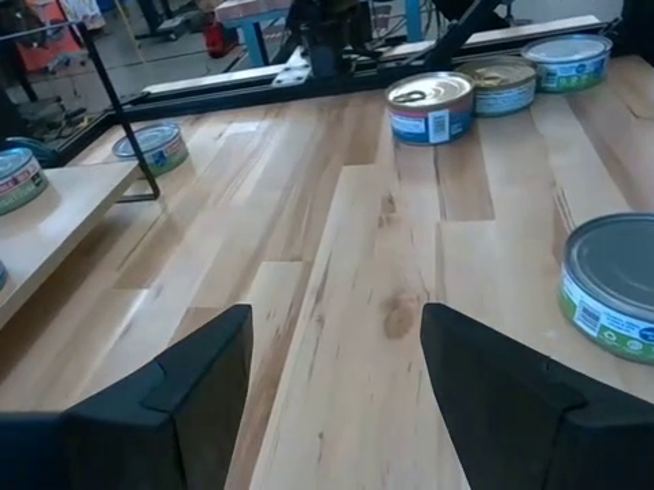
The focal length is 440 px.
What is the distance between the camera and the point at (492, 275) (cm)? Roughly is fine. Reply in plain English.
The z-distance from the camera to the point at (492, 275) is 29cm.
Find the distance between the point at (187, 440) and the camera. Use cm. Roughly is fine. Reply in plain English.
Looking through the camera, the point at (187, 440) is about 6cm away.
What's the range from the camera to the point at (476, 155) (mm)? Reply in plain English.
From where the picture was taken, the point at (476, 155) is about 411mm away.
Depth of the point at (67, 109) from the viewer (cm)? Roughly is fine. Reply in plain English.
Seen from the camera, the point at (67, 109) lies at a depth of 362cm.
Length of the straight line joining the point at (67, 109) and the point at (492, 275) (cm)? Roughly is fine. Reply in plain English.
Measured in 3D, the distance from the point at (67, 109) to the point at (492, 275) is 422cm.
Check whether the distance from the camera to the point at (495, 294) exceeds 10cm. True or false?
True
